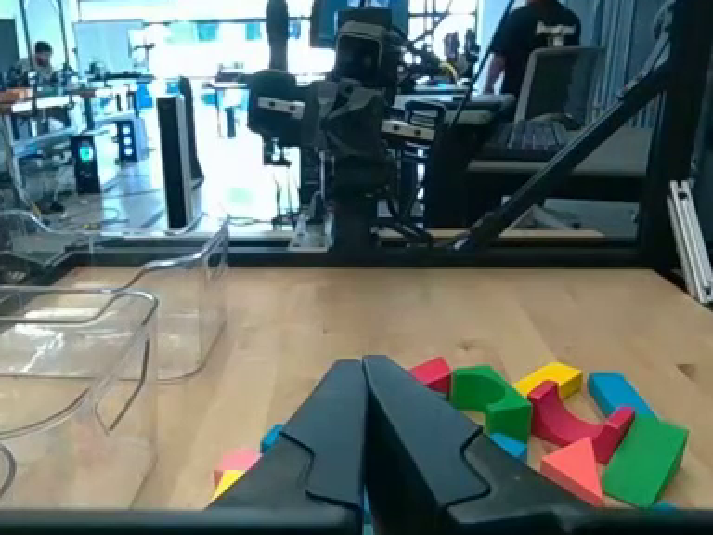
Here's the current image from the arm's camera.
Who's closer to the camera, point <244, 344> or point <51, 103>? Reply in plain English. Point <244, 344>.
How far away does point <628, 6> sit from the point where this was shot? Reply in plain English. It's roughly 3.45 m from the lens.
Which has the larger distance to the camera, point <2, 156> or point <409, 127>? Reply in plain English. Point <2, 156> is the more distant one.
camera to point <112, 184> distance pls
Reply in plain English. Around 4.10 m.
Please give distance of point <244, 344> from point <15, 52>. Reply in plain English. Just about 4.29 m.
